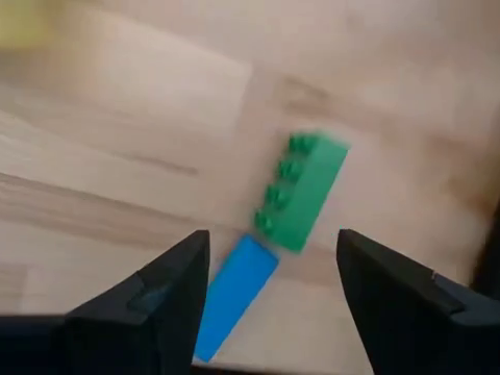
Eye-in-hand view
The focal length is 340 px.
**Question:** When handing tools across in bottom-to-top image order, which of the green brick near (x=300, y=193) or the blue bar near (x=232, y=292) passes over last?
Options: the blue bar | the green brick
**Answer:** the green brick

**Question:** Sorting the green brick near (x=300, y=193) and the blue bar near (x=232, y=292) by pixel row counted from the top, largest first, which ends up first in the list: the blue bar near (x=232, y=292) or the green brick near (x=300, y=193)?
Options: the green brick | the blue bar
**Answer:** the blue bar

